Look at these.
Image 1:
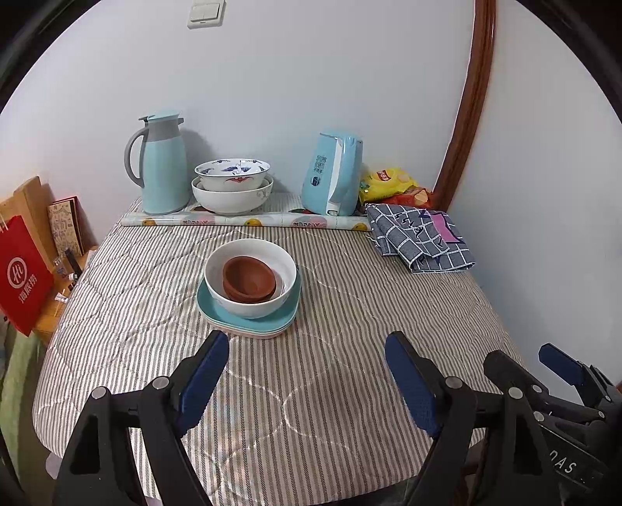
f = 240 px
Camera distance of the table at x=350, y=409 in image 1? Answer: 25.5cm
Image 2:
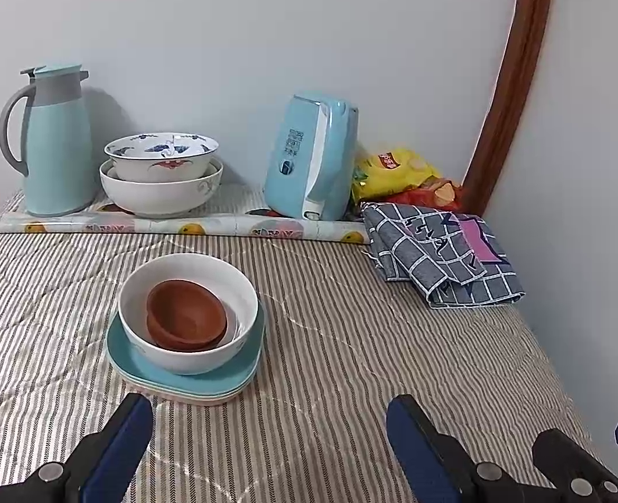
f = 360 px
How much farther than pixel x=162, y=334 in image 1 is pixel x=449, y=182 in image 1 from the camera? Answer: 40.0cm
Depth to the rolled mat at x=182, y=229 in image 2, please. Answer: 48.5cm
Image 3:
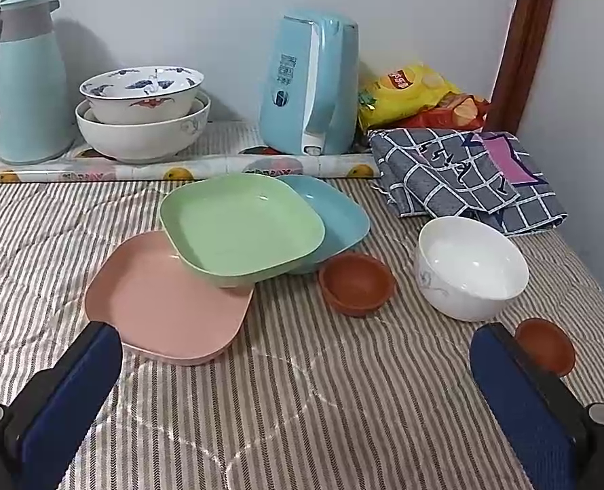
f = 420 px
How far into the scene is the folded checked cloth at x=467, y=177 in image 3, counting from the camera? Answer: 54.6cm
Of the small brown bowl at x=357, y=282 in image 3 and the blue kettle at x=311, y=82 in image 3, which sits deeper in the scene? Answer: the blue kettle
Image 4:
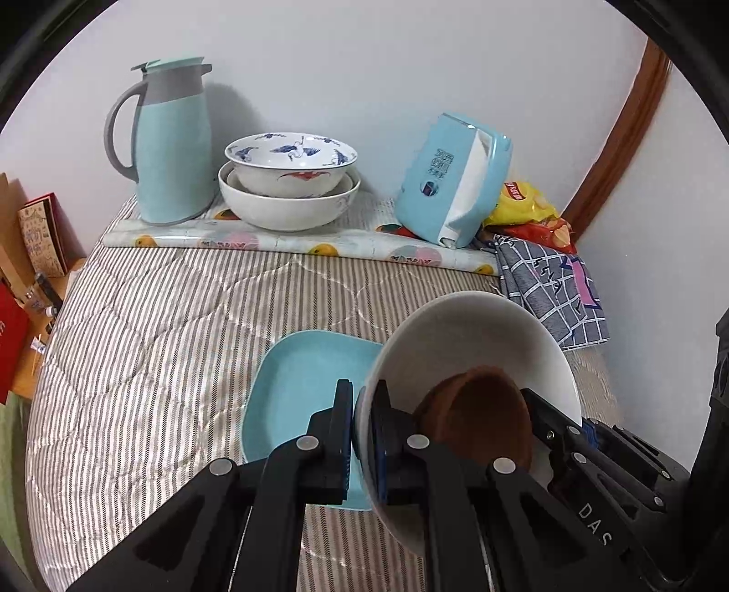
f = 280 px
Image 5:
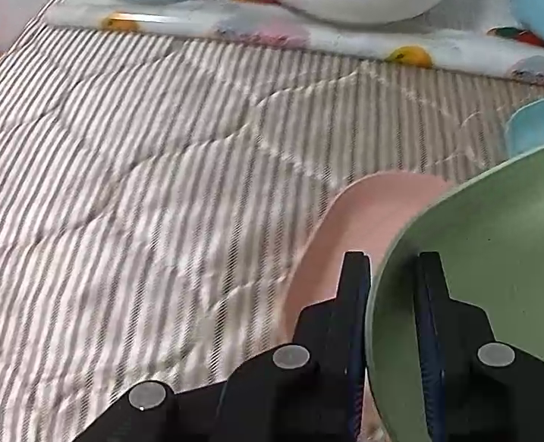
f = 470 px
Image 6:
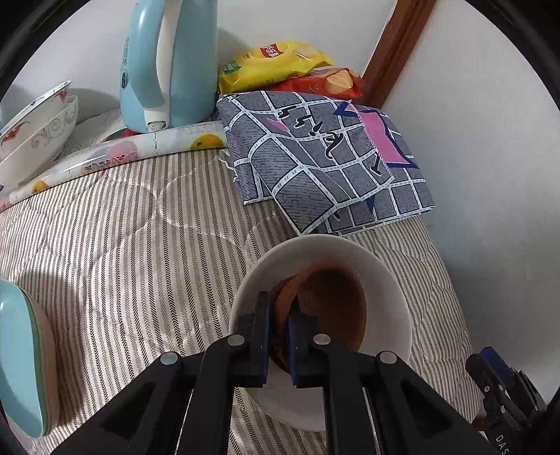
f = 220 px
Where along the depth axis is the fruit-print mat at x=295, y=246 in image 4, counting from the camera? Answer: 33.4cm
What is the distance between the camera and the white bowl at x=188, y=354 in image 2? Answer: 24.7cm
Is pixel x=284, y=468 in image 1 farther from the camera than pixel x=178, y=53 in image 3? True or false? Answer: false
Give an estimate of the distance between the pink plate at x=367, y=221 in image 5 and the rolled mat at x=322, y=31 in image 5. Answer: 17.4cm
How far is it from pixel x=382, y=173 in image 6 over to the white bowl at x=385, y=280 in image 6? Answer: 16.0cm
